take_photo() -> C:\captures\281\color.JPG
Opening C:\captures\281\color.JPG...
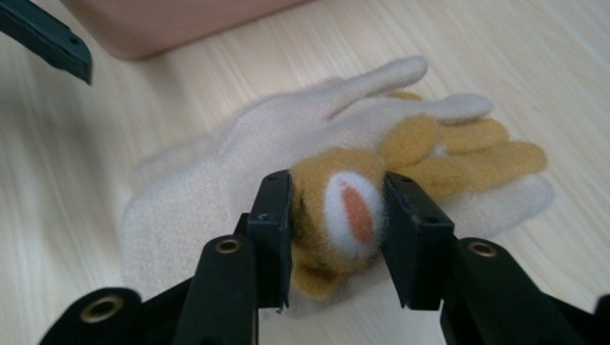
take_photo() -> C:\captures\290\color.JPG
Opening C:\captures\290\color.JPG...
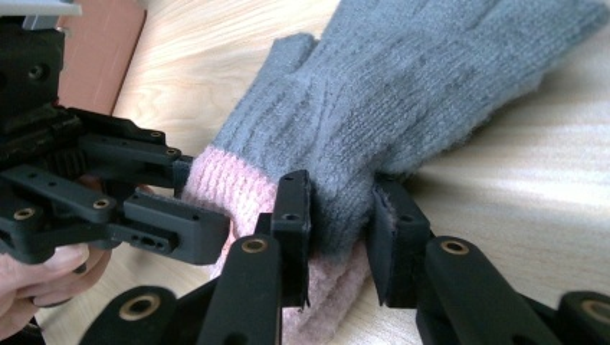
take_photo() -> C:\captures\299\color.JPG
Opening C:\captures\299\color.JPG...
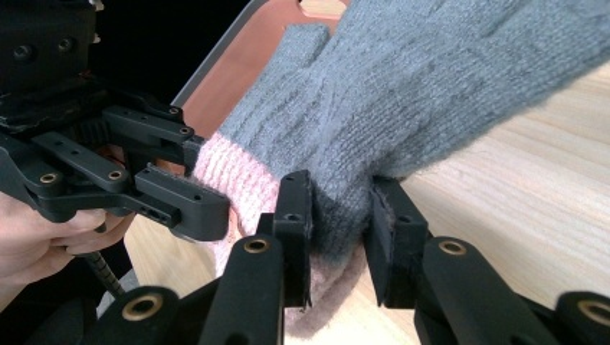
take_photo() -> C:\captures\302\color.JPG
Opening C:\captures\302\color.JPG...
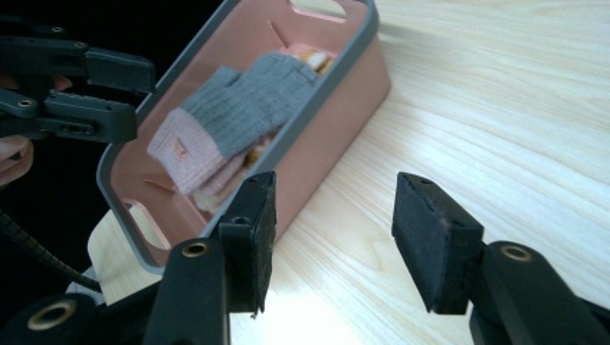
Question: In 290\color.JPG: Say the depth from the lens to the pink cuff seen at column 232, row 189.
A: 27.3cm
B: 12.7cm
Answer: B

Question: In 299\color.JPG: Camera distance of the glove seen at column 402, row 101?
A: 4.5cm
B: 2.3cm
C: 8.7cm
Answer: C

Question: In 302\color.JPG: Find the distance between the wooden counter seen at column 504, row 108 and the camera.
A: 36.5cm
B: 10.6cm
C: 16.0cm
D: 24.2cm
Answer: D

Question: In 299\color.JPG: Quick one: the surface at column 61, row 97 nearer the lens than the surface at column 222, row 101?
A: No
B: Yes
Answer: B

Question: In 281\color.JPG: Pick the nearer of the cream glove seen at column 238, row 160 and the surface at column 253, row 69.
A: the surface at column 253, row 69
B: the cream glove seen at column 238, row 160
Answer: B

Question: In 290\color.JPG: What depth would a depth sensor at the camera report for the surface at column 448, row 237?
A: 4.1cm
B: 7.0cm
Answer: B

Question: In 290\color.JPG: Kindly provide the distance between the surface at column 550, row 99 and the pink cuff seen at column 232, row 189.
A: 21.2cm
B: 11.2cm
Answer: B

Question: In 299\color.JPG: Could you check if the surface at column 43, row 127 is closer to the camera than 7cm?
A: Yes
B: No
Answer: B

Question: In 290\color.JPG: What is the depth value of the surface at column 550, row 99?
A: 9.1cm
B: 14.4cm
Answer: A

